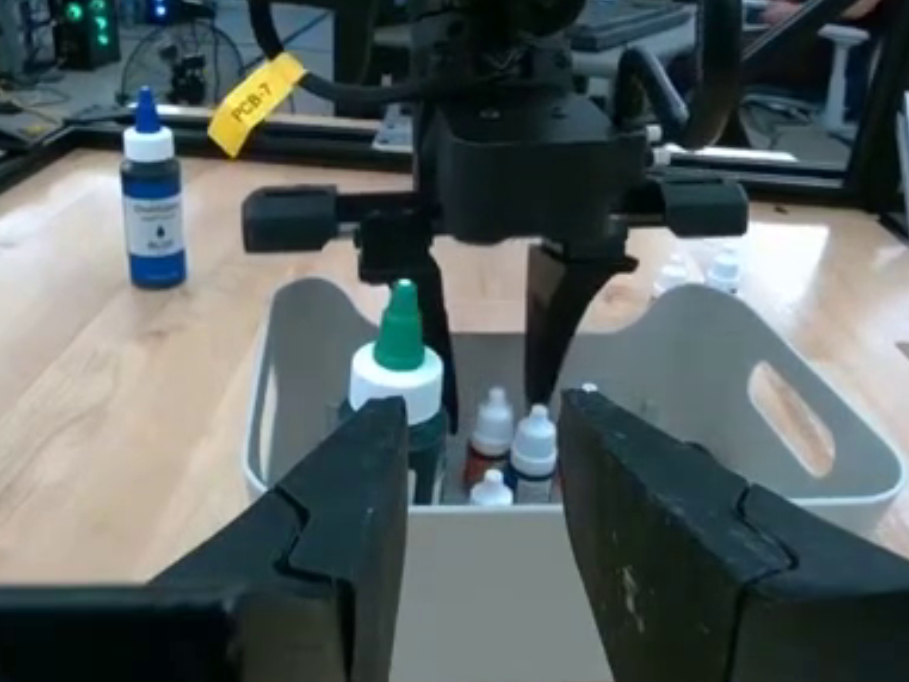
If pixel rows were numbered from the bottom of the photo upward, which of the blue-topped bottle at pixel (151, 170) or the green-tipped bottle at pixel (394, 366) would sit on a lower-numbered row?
the green-tipped bottle

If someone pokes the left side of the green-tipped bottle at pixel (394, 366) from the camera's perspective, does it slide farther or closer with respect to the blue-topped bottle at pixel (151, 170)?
farther

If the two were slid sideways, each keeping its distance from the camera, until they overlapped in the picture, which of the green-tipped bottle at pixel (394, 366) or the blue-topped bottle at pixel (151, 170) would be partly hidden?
the blue-topped bottle

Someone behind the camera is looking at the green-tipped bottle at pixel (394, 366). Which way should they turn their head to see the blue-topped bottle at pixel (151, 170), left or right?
left

